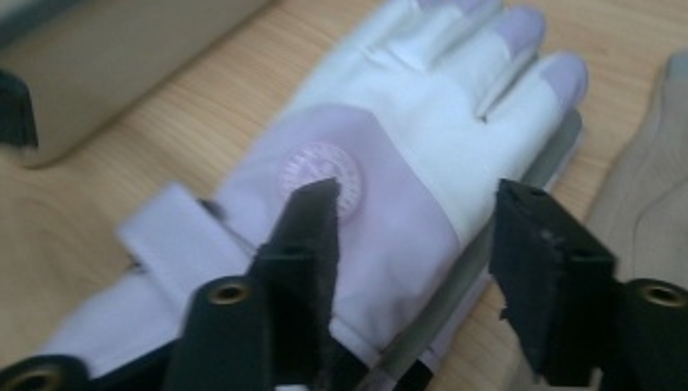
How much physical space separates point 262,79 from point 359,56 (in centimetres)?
13.8

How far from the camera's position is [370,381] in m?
0.15

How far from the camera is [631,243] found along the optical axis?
7.45 inches

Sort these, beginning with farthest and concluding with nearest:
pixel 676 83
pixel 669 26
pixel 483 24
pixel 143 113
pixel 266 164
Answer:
pixel 143 113 → pixel 669 26 → pixel 676 83 → pixel 483 24 → pixel 266 164

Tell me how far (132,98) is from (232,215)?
7.72 inches

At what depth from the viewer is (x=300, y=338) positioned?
0.08 meters

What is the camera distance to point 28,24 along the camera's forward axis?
0.25m

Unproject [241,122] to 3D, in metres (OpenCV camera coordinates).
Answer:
(-0.064, -0.046, 0.292)

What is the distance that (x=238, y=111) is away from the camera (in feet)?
0.98

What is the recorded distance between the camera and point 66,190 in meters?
0.29

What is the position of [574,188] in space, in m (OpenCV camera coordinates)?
(0.111, -0.004, 0.216)

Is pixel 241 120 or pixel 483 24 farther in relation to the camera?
pixel 241 120

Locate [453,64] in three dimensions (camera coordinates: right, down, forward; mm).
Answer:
(43, -51, 178)

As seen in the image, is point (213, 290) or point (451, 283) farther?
point (451, 283)

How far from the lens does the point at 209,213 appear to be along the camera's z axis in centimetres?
16.1

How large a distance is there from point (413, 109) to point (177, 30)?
0.699ft

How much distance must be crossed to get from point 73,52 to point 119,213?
0.10 meters

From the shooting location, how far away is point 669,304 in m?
0.06

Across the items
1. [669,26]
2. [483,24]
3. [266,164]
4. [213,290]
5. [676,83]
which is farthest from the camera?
[669,26]

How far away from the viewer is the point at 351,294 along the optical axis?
139mm

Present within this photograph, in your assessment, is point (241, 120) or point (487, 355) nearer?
point (487, 355)

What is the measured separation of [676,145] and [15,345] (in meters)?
0.33

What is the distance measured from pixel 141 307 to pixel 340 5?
269 millimetres
